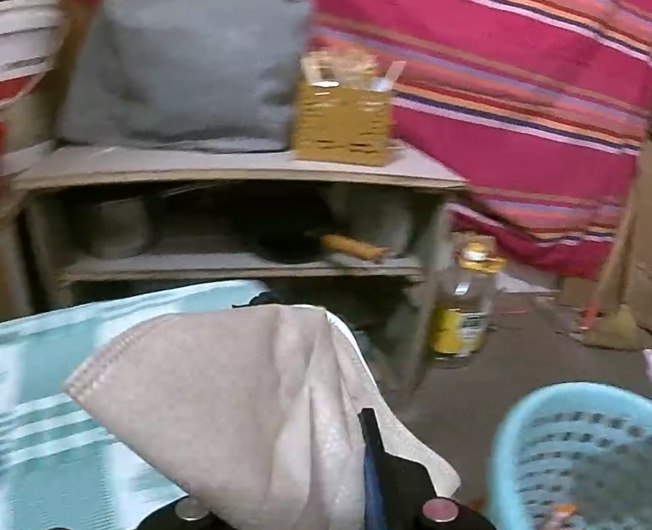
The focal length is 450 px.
<question>Of the spot at pixel (277, 528) and the spot at pixel (91, 115), which one is farther from the camera?</question>
<answer>The spot at pixel (91, 115).</answer>
<question>The spot at pixel (273, 39) or the spot at pixel (357, 210), farther from camera?</question>
<answer>The spot at pixel (357, 210).</answer>
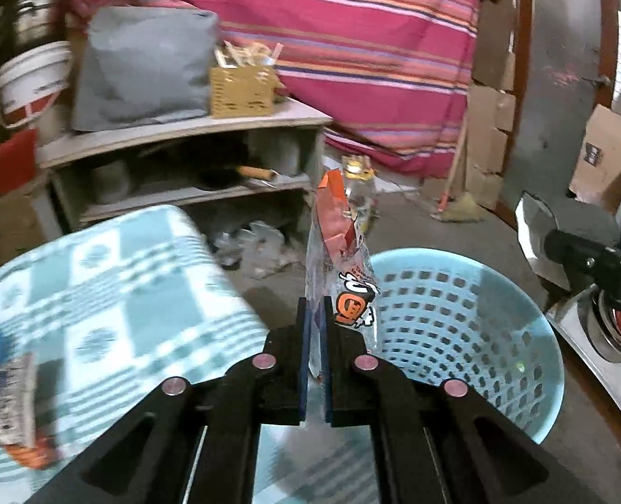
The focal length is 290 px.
<question>Of the spot at pixel (138, 289) and the spot at pixel (359, 74), which one is farther from the camera?</question>
<answer>The spot at pixel (359, 74).</answer>
<question>The spot at pixel (329, 69) or the spot at pixel (487, 93), farther from camera?</question>
<answer>The spot at pixel (487, 93).</answer>
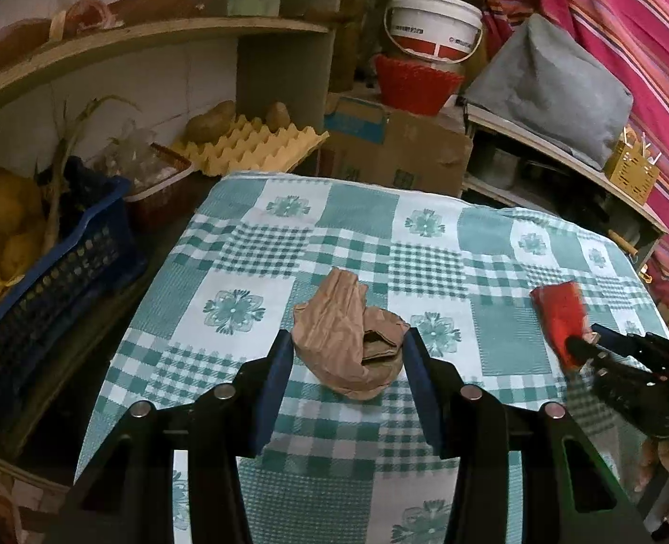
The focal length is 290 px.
<question>Of the spot at pixel (565, 387) and the spot at pixel (368, 498), which one is farther from the camera?</question>
<answer>The spot at pixel (565, 387).</answer>
<question>The spot at pixel (414, 246) or the spot at pixel (425, 128), farther from camera?</question>
<answer>The spot at pixel (425, 128).</answer>
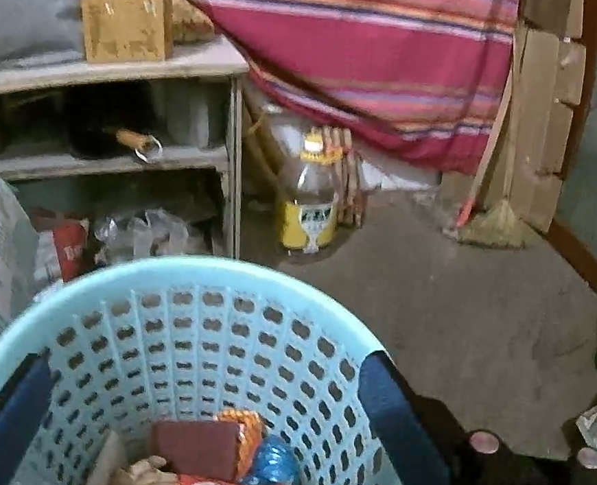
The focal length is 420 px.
<question>Of the spot at pixel (302, 378) and the spot at pixel (367, 243), which one is farther from the camera?</question>
<answer>The spot at pixel (367, 243).</answer>
<question>The spot at pixel (420, 268) or the spot at pixel (259, 472), farther from camera?</question>
<answer>The spot at pixel (420, 268).</answer>
